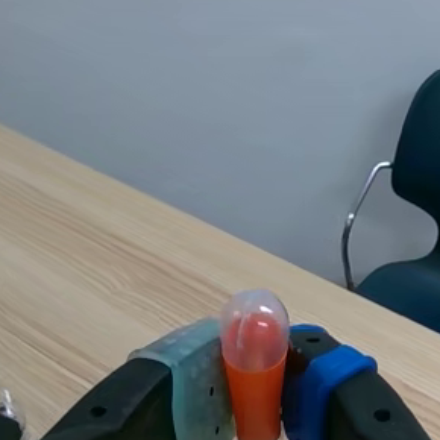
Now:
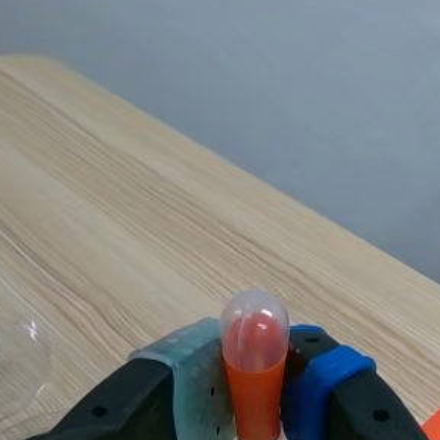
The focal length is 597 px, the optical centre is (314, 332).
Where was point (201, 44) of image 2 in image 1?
[83, 70]
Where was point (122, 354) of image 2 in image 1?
[1, 339]
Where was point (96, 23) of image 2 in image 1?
out of view
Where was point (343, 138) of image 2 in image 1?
[229, 147]
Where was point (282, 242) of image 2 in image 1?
[146, 235]
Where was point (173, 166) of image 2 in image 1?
[49, 180]
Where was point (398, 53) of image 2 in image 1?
[267, 66]
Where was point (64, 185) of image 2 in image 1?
out of view
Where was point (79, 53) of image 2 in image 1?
out of view
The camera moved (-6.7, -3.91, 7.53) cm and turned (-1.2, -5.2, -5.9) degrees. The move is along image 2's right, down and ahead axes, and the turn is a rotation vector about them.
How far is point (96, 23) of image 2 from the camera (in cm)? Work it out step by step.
Same point in image 1: out of view, so can't triangulate
Depth ≈ 86.6 cm
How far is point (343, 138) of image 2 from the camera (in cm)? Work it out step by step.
Same point in image 1: (229, 147)
Lens distortion: small
Corrected for the turn = (229, 147) rotated by (1.2, 5.2, 5.9) degrees = (303, 130)
Shift in x = 303 − 343 = -40 px
Pixels from centre = 303 − 314 = -11 px
Depth = (focal length × move right − pixels from centre × move ahead) ÷ shift = (597 × (-6.7) − (-11) × 7.53) ÷ (-40) = (-3999.9 − (-82.83)) ÷ (-40) = -3917.07 ÷ (-40) = 97.9 cm
